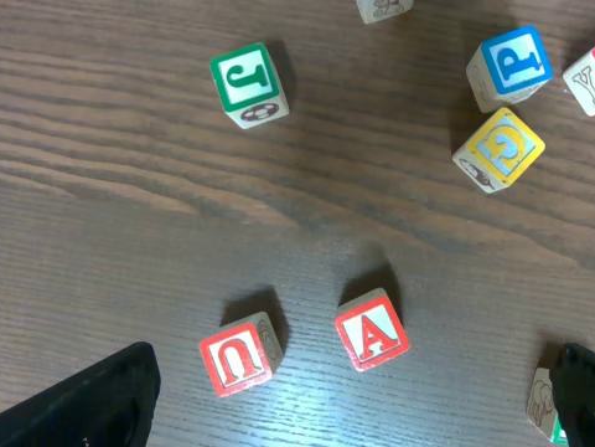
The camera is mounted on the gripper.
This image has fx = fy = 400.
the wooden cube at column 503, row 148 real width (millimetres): 37
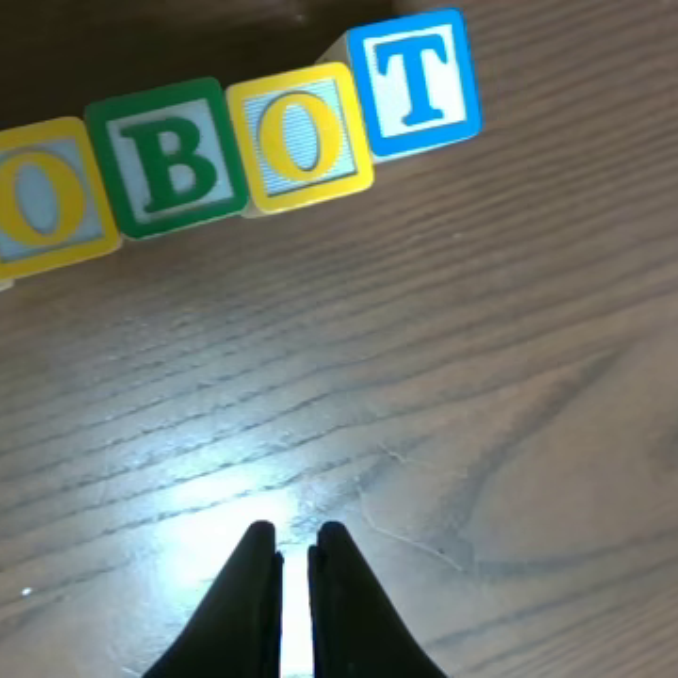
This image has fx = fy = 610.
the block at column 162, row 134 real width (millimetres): 30
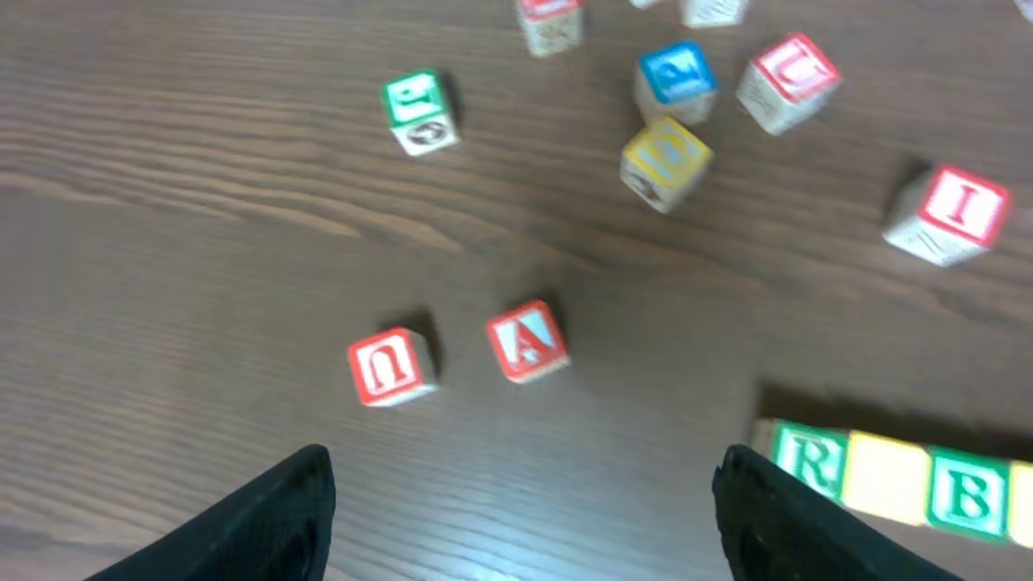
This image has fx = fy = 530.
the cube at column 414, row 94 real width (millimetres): 33
